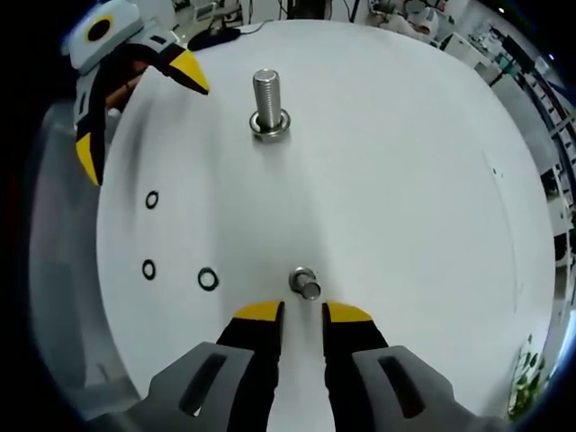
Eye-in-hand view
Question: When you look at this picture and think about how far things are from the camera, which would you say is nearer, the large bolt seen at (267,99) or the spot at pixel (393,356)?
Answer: spot at pixel (393,356)

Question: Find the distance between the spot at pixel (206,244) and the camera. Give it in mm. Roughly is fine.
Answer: 140

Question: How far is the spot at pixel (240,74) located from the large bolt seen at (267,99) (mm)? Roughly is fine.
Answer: 140

